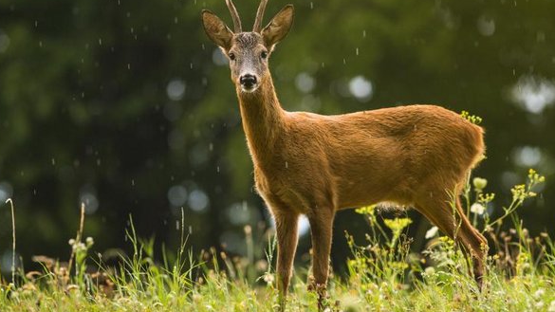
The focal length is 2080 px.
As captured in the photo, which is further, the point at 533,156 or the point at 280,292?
the point at 533,156

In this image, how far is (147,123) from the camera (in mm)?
32595

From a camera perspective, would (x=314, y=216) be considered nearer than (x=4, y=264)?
Yes

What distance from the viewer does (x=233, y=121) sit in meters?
30.8

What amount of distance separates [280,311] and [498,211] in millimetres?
18475

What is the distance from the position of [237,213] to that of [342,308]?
22.3m

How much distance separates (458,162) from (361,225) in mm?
16004

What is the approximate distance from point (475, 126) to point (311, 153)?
4.63ft

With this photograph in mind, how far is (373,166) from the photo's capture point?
40.0ft

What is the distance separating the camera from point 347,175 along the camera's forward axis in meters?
12.0

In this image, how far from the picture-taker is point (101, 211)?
32.4 meters

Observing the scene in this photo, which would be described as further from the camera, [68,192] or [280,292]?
[68,192]

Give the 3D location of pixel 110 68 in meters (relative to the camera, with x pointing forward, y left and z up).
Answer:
(32.50, 2.60, 1.36)

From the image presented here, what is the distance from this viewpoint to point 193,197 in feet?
107

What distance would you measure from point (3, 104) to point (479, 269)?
760 inches

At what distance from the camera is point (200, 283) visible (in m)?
11.0

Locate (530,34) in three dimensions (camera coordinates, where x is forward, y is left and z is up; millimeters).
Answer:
(28743, -3495, 1676)

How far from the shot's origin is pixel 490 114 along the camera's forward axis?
2821cm

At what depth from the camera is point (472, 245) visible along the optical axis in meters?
12.0

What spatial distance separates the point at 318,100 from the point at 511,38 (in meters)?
2.87

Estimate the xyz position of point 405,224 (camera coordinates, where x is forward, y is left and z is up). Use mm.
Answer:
(11617, -714, -381)
